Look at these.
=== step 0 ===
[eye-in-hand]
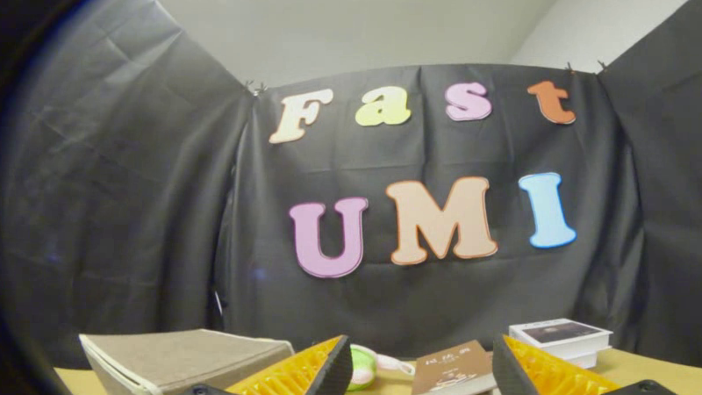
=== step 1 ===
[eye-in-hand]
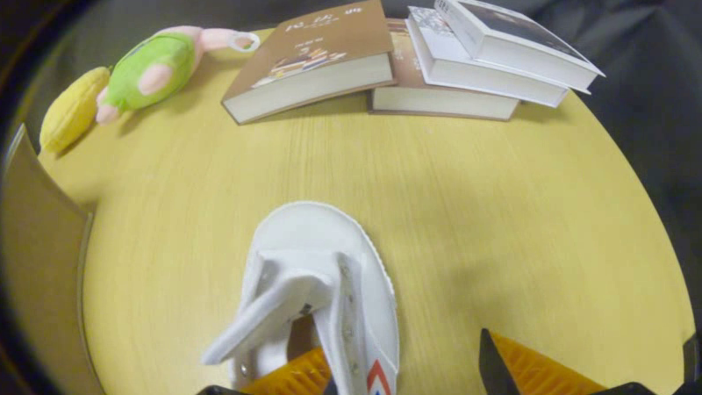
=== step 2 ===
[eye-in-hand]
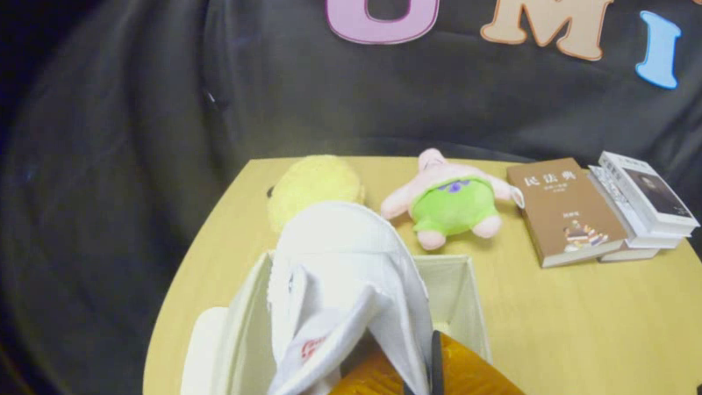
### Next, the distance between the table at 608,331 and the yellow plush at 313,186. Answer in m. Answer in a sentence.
The actual distance between the table at 608,331 and the yellow plush at 313,186 is close to 0.550 m.

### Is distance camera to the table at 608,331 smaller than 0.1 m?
No.

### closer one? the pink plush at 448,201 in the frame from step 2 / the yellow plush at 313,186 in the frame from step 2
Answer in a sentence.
From the camera's viewpoint, the closer of the pink plush at 448,201 in the frame from step 2 and the yellow plush at 313,186 in the frame from step 2 is the pink plush.

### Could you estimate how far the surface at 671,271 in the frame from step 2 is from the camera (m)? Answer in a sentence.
The distance between the lens and the surface at 671,271 in the frame from step 2 is 0.293 m.

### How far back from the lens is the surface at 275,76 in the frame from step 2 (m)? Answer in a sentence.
The distance between the lens and the surface at 275,76 in the frame from step 2 is 0.751 m.

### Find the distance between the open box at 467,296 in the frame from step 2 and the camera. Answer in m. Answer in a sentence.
Seen from the camera, the open box at 467,296 in the frame from step 2 lies at a depth of 0.227 m.

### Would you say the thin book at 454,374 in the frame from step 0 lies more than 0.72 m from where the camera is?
No.

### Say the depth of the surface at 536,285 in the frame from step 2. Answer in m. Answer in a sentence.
The surface at 536,285 in the frame from step 2 lies at roughly 0.360 m from the camera.

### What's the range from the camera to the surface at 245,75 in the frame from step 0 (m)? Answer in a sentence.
The surface at 245,75 in the frame from step 0 appears at a camera distance of 1.650 m.

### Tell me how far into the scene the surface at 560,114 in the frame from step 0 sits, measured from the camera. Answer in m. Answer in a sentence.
The surface at 560,114 in the frame from step 0 lies at roughly 1.007 m from the camera.

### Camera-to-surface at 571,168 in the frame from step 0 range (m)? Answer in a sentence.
The z-distance from the camera to the surface at 571,168 in the frame from step 0 is 0.899 m.

